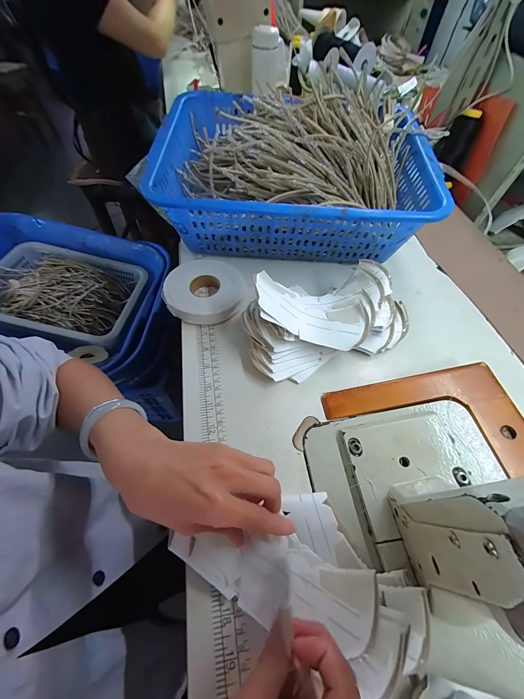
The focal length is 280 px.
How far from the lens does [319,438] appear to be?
30.1 cm

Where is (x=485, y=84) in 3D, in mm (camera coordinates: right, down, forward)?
(392, -463, 492)

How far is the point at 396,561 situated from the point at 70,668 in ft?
0.89

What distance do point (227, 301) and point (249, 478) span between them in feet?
0.75

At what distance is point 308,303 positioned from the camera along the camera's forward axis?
35.8 cm

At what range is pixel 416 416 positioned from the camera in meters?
0.30

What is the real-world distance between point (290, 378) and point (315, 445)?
82 millimetres

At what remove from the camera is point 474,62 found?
0.49 metres

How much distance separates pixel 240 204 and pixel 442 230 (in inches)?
18.15

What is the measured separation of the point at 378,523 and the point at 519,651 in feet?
0.37

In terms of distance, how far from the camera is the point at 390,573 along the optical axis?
0.23 meters

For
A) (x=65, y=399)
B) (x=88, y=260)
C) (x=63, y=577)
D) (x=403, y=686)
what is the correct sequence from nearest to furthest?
1. (x=403, y=686)
2. (x=63, y=577)
3. (x=65, y=399)
4. (x=88, y=260)

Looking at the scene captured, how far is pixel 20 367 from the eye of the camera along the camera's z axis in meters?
0.25

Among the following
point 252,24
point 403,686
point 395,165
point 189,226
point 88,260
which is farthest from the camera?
point 88,260

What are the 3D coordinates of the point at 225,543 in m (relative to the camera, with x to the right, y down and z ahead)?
(-0.031, 0.163, 0.237)

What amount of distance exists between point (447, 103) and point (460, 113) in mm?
79

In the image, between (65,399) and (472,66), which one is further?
(472,66)

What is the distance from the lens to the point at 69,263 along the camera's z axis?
2.706 feet

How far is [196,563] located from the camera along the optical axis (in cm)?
22.8

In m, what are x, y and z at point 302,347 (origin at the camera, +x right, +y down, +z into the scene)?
(0.050, -0.003, 0.346)

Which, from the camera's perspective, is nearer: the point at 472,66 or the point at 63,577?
the point at 63,577

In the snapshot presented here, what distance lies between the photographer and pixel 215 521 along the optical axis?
0.634 ft

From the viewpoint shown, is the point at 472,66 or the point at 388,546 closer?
the point at 388,546
